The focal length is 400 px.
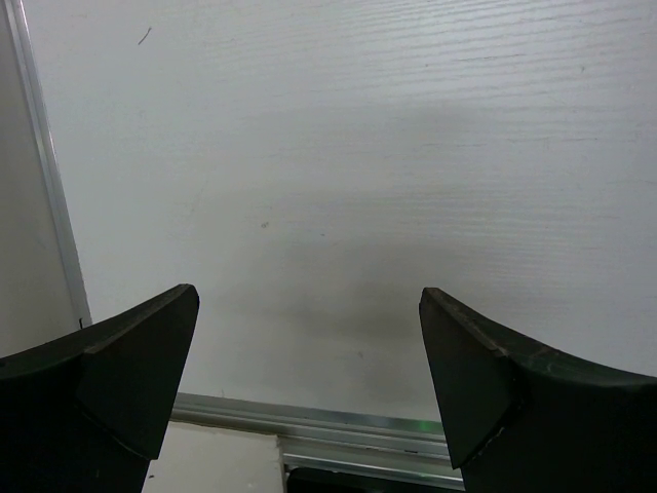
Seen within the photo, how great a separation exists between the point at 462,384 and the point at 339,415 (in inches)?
7.76

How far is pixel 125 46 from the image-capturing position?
0.247 metres

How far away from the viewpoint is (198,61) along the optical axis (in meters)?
0.238

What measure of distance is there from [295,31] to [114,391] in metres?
0.202

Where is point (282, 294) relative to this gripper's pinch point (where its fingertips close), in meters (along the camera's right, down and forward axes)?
(-0.020, 0.012, 0.117)

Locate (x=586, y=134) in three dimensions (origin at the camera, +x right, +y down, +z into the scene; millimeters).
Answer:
(133, -58, 200)

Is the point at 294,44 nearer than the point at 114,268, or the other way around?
the point at 294,44

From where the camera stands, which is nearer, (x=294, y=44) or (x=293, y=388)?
(x=294, y=44)

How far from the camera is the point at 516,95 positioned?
0.202 m

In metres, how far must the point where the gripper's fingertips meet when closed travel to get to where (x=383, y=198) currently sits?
0.105

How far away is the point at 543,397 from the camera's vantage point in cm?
6.7

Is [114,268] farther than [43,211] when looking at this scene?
No

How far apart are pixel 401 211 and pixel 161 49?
0.571 ft

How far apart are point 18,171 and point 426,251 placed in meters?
0.313

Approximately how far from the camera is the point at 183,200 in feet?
0.874

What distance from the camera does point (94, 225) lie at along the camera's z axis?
0.952ft

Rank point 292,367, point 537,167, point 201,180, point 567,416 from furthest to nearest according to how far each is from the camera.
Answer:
point 292,367
point 201,180
point 537,167
point 567,416

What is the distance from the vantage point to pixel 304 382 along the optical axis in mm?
282

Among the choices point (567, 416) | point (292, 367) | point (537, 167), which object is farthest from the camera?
point (292, 367)

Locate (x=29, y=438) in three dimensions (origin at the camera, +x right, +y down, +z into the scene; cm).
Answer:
(-4.9, 3.1, 6.7)

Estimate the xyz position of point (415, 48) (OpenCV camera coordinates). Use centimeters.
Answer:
(4.9, -10.5, 20.8)

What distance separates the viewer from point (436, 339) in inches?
5.11

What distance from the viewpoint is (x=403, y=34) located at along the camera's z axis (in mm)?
207

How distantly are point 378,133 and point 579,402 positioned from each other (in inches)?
7.40

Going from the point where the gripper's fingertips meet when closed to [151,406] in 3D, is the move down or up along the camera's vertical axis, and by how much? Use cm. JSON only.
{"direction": "down", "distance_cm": 2.7}

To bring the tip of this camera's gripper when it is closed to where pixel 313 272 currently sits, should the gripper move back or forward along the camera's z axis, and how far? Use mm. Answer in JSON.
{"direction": "forward", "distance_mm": 107}

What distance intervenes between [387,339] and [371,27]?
18.1cm
